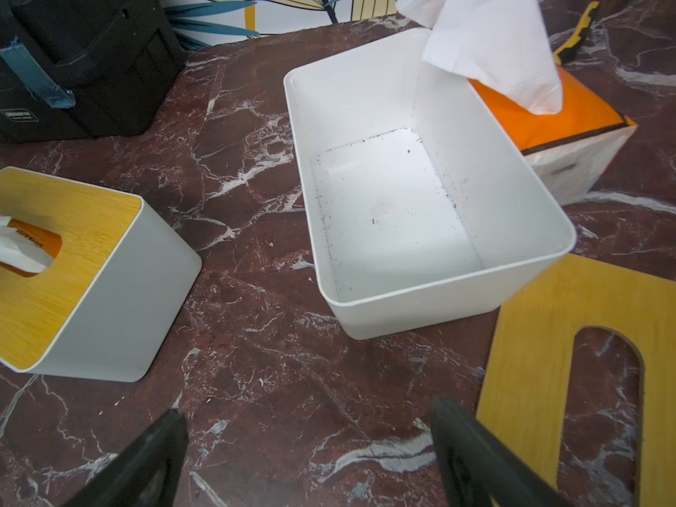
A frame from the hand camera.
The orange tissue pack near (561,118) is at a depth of 202 mm.
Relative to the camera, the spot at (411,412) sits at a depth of 208 mm.
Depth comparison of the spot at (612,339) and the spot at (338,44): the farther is the spot at (338,44).
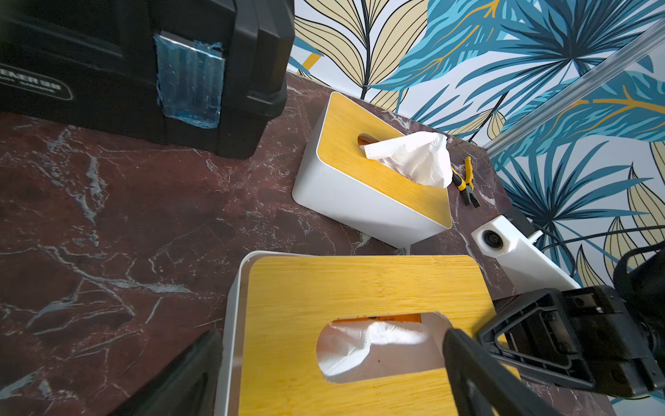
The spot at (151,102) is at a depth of 214 mm.
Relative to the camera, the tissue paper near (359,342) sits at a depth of 175 mm.
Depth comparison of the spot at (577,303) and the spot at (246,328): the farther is the spot at (577,303).
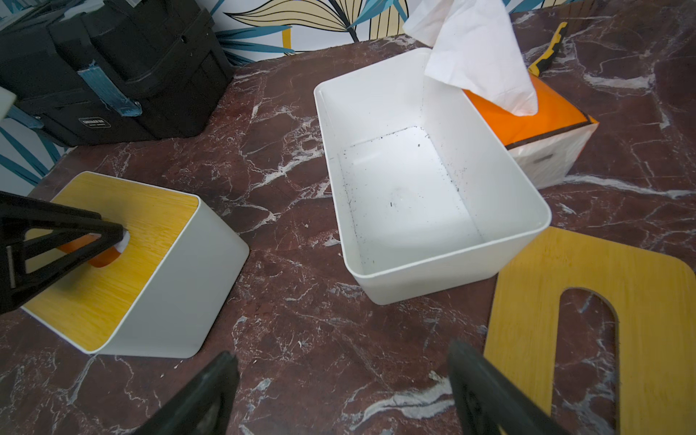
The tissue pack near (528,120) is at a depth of 199 mm.
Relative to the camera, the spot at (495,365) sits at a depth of 190 mm.
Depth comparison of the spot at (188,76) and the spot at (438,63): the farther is the spot at (188,76).
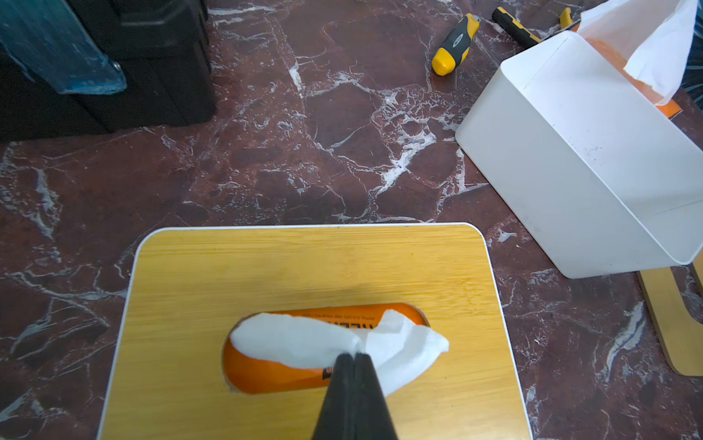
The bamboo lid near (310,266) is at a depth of 155 mm.
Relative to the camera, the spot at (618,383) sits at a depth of 256 mm.
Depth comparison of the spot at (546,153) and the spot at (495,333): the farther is the spot at (546,153).
